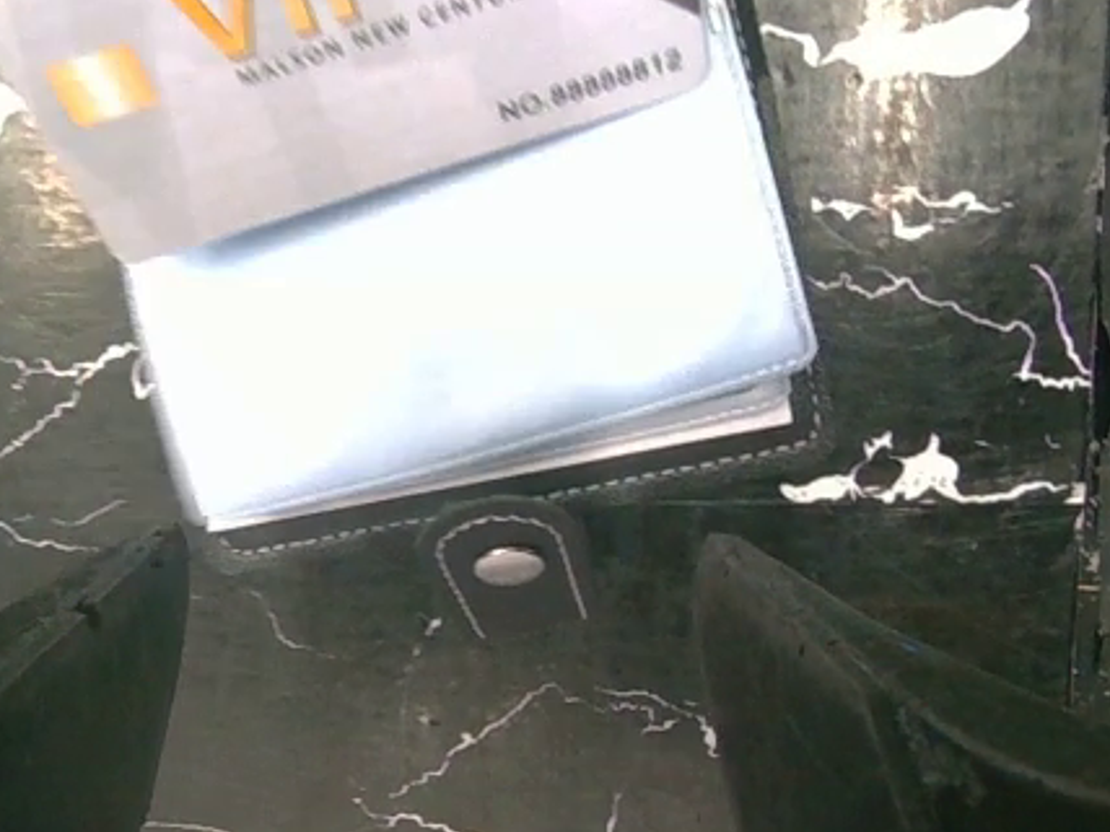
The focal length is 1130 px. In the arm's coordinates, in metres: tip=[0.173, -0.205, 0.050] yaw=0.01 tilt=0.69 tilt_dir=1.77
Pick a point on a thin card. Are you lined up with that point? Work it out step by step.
Thin card: pixel (255, 86)
Where the gripper would land, going straight down: (466, 494)
Gap right in the image ≈ -0.023 m
Gap up in the image ≈ 0.060 m
Image right, in the arm's axes = (cos(yaw), sin(yaw)) = (cos(0.01), sin(0.01)) = (1.000, 0.010)
Image up, in the arm's axes = (-sin(yaw), cos(yaw)) = (-0.010, 1.000)
Move = gap right × image right + gap up × image up = -0.023 × (1.000, 0.010) + 0.060 × (-0.010, 1.000) = (-0.024, 0.060) m
Goal = tip + move = (0.173, -0.205) + (-0.024, 0.060) = (0.149, -0.145) m
Length of the move = √((-0.024)² + 0.060²) = 0.065 m
Lined up (within 0.02 m)? 0.065 ≥ 0.02, so no
